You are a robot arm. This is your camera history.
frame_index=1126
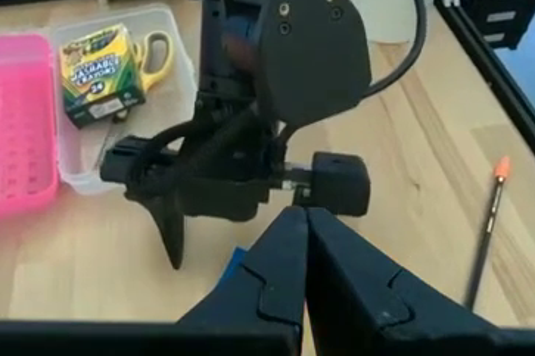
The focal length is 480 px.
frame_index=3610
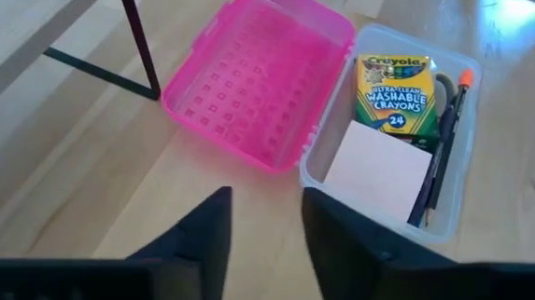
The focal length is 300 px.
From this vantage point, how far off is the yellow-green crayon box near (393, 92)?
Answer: Roughly 11.6 inches.
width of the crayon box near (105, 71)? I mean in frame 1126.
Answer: Roughly 3.1 inches.
